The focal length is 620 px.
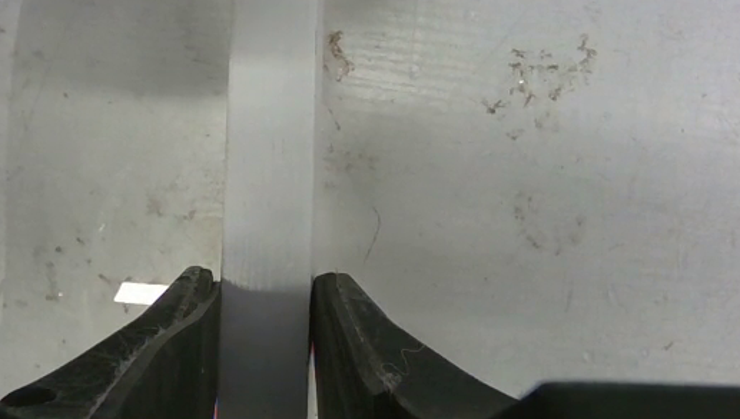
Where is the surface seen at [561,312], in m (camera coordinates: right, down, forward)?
(0.063, 0.035, 0.220)

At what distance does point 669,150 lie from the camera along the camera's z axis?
0.214 metres

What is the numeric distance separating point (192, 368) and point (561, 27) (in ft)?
0.546

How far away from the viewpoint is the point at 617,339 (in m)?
0.222

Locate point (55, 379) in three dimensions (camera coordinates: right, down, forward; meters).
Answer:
(-0.041, 0.022, 0.076)

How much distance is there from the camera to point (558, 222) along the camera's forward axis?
0.710ft

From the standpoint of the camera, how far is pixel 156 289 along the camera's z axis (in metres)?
0.219

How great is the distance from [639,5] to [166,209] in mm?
169

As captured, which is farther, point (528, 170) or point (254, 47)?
point (528, 170)

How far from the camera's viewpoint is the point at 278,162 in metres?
0.135

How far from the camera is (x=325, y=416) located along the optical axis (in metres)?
0.109

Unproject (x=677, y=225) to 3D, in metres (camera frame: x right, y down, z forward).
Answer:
(0.098, 0.005, 0.217)

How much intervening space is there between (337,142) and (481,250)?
0.061 metres

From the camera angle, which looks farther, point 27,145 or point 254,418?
point 27,145

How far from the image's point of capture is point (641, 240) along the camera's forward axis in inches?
8.56

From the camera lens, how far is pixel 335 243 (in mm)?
217

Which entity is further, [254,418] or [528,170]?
[528,170]

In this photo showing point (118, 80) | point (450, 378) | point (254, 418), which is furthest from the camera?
point (118, 80)

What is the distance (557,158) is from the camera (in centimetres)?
21.4

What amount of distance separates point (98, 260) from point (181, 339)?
0.143 metres

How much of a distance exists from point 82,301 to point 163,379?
0.526ft

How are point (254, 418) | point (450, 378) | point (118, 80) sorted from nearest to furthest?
point (450, 378) < point (254, 418) < point (118, 80)

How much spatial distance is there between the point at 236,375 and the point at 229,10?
131 mm
